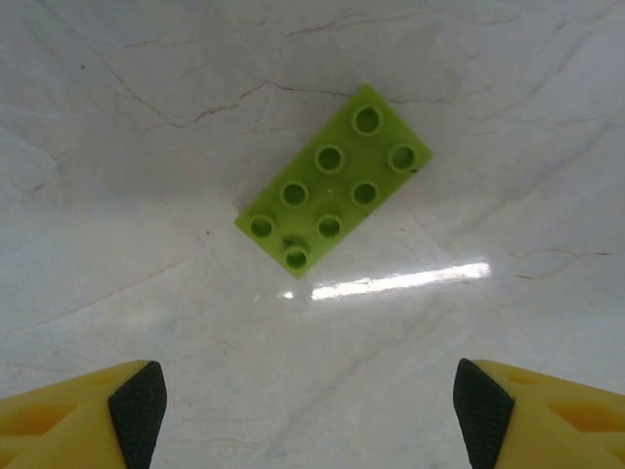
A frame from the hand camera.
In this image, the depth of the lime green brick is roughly 12 cm.
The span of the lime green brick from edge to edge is 3 cm.
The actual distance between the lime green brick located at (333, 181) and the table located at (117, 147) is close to 8 cm.
